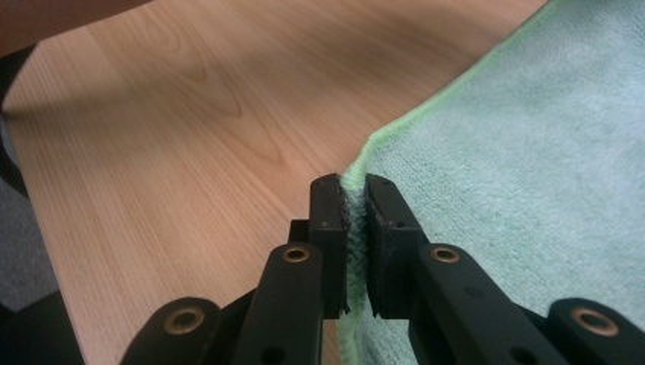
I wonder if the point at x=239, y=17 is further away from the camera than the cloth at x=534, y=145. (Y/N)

Y

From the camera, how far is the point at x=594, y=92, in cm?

~16.4 centimeters

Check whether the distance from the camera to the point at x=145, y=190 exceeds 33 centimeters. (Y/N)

N

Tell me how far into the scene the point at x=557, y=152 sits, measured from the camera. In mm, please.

~136 millimeters

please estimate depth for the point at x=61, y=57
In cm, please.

~21.2 centimeters

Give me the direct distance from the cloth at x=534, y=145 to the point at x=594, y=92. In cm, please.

~6.0 centimeters

